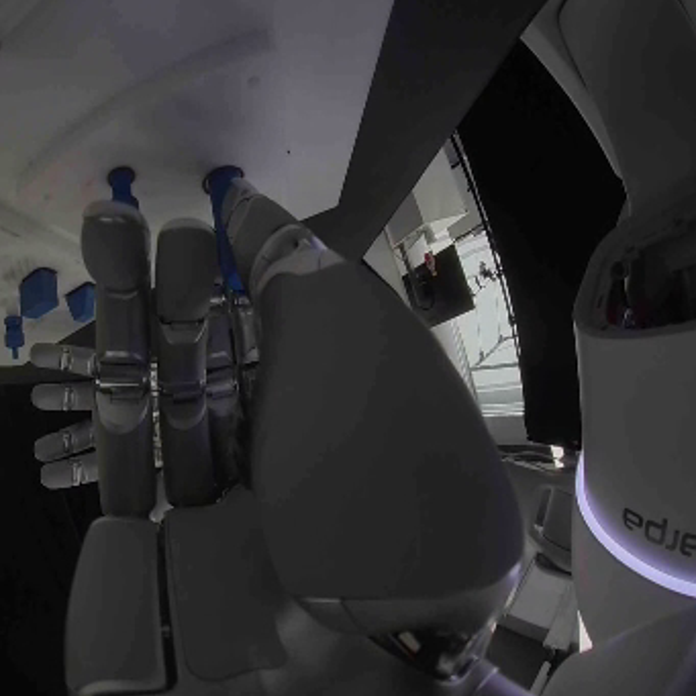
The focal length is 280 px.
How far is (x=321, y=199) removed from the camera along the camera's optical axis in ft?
0.689

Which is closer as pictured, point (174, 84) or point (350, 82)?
point (174, 84)

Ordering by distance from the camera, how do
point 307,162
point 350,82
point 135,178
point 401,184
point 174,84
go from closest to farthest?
point 174,84 < point 135,178 < point 350,82 < point 307,162 < point 401,184

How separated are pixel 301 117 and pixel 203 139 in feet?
0.159

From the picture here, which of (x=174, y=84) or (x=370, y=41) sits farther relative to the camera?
(x=370, y=41)

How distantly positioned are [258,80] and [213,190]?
46 millimetres

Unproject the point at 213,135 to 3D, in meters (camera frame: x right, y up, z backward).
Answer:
(-0.054, 0.071, -0.091)

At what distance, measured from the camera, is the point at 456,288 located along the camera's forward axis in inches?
66.46

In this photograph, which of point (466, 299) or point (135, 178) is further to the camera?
point (466, 299)

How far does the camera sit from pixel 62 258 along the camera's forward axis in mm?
91

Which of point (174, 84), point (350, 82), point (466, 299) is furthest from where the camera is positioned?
point (466, 299)

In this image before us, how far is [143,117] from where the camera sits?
0.205 feet

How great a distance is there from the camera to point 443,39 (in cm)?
9.9

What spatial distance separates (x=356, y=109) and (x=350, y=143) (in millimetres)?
30

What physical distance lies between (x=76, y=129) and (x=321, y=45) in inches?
3.63

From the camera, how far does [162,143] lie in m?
0.078

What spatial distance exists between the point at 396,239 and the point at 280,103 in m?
1.621

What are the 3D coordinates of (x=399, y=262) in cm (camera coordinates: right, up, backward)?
(33.8, 43.9, -175.6)

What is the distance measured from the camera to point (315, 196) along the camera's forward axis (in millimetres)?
200

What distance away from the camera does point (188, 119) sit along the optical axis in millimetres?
76

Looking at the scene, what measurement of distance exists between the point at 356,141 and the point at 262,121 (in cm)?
7.7

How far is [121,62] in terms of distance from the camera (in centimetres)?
4.2

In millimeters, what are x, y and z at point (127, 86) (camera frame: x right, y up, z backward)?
(-64, 63, -49)
